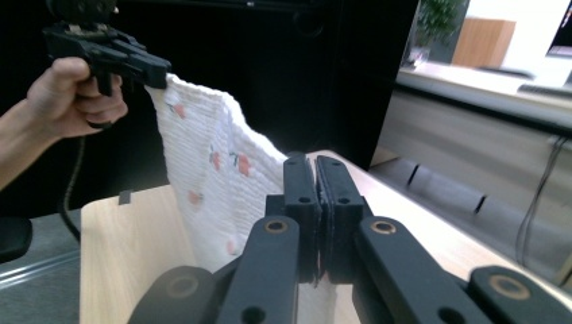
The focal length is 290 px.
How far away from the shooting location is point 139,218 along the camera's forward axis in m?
0.534

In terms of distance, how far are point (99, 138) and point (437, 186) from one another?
201.6 centimetres

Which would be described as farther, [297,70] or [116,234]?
[297,70]

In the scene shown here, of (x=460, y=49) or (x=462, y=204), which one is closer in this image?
(x=462, y=204)

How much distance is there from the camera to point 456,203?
1873 mm

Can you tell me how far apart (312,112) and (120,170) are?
2.443 ft

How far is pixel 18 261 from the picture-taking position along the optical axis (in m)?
1.243

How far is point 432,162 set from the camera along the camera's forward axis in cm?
170.7

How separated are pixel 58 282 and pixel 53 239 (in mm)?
295

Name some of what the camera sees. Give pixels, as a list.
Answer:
- cloth (216, 178)

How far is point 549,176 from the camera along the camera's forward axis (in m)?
1.259

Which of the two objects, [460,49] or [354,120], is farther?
[460,49]

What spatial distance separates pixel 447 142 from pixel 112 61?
1.688 metres

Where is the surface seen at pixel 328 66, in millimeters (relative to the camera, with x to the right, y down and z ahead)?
(169, -373, 1154)

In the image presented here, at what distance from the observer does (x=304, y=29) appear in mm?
1069

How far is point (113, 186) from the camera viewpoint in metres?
0.987

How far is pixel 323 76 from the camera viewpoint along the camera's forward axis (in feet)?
3.837

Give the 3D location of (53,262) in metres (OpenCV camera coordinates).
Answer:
(-0.995, 0.433, 1.246)
